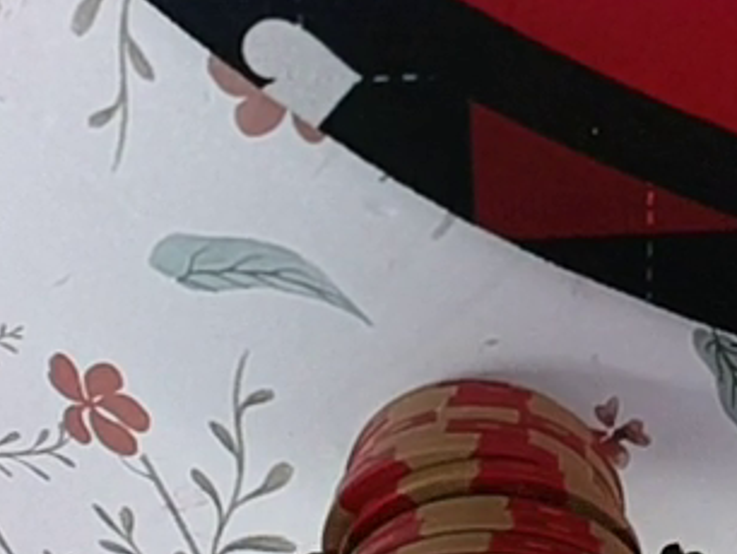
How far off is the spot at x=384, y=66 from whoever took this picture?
0.098 m
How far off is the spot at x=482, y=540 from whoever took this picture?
0.084 m
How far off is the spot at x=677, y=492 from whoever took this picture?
0.117 m
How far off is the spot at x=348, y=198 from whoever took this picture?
0.107 m
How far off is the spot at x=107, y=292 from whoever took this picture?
0.120 m
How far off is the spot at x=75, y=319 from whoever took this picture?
0.123 m
